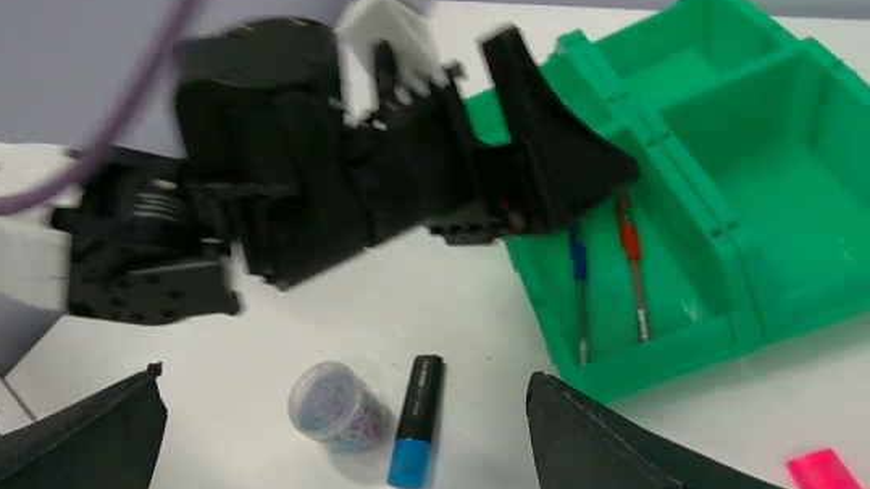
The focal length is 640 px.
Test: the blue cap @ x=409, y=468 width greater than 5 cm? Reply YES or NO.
NO
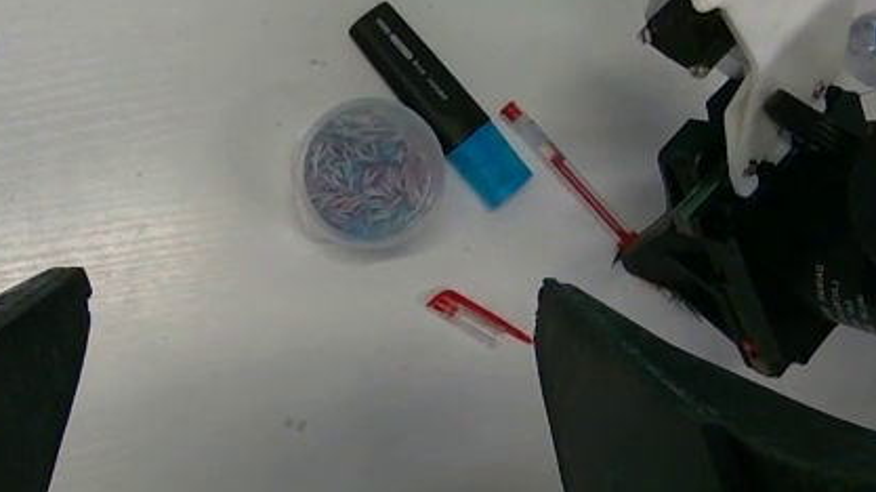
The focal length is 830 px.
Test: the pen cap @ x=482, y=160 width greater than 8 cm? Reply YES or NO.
NO
